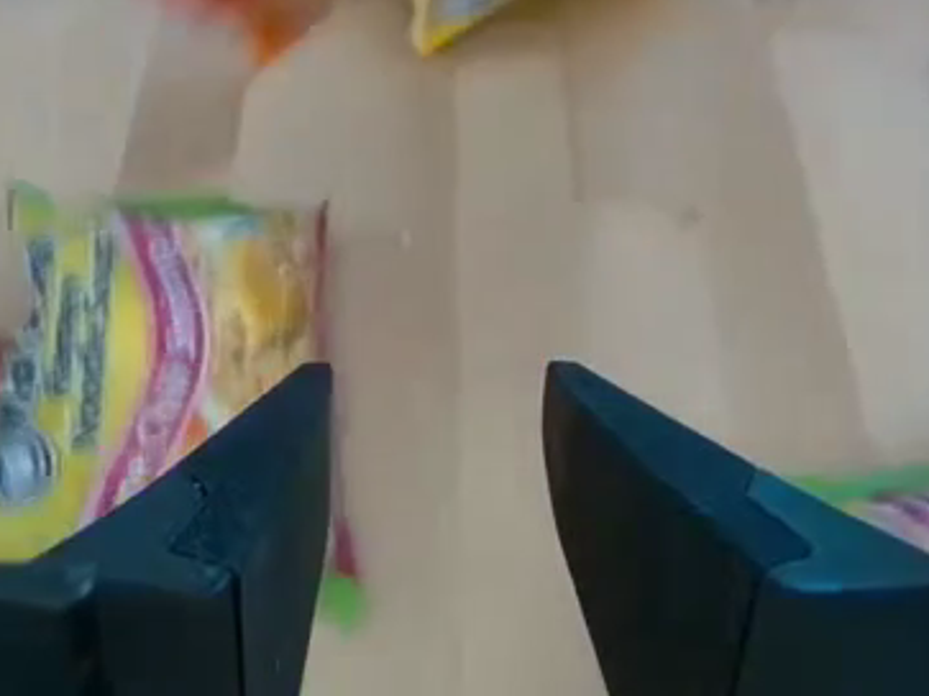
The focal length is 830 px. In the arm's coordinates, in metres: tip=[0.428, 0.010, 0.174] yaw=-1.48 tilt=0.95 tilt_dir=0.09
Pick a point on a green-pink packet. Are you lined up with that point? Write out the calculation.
Green-pink packet: pixel (147, 395)
Going straight down, the gripper lands at: (393, 637)
Offset right in the image ≈ -0.076 m
Offset up in the image ≈ 0.062 m
Image right, in the arm's axes = (cos(yaw), sin(yaw)) = (cos(-1.48), sin(-1.48)) = (0.091, -0.996)
Image up, in the arm's axes = (-sin(yaw), cos(yaw)) = (0.996, 0.091)
Move = offset right · image right + offset up · image up = -0.076 · (0.091, -0.996) + 0.062 · (0.996, 0.091) = (0.055, 0.081) m
Target = tip + move = (0.428, 0.010) + (0.055, 0.081) = (0.483, 0.091) m
Length of the move = √(0.055² + 0.081²) = 0.098 m
Lined up (within 0.02 m)? 0.098 ≥ 0.02, so no
